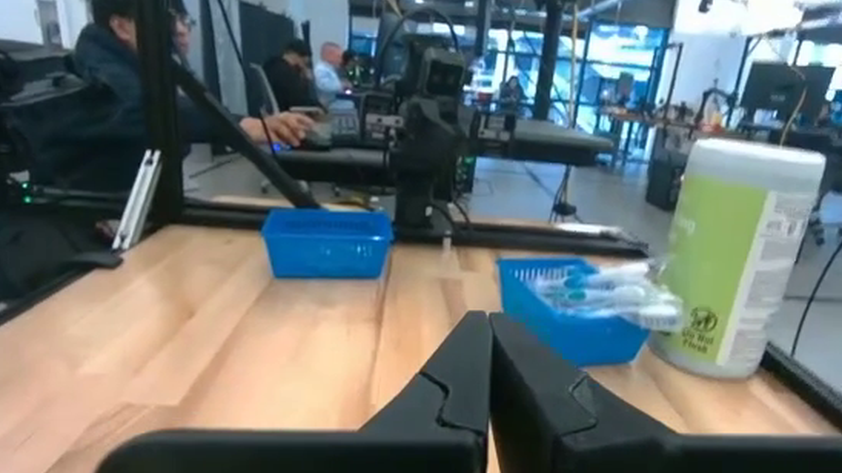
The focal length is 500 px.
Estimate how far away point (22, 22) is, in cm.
340.1
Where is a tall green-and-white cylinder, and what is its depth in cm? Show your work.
Position in the image: (750, 186)
Opposite edges: (702, 374), (761, 145)
Apparent size = sqrt((761 - 702)^2 + (374 - 145)^2) = 236 px
Physical size ≈ 21.2 cm
Depth = focal length * physical size / apparent size = 500 * 21.2 / 236 = 44.9 cm
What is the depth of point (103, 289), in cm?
51.5
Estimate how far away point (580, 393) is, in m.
0.07
